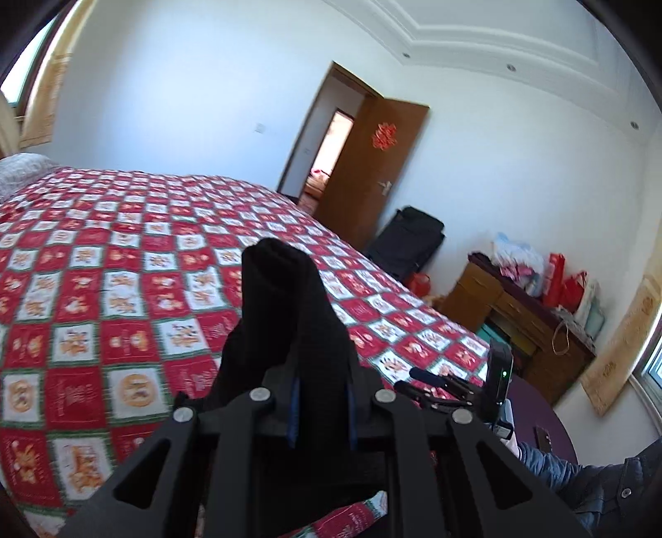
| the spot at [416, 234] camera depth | 230.8 cm |
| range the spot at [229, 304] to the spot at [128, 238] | 34.0 cm |
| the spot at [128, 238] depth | 49.0 cm |
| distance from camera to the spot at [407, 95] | 229.9 cm |
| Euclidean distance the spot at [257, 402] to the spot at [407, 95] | 334.9 cm |
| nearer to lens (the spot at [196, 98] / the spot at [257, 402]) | the spot at [257, 402] |
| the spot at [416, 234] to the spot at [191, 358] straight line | 233.8 cm |
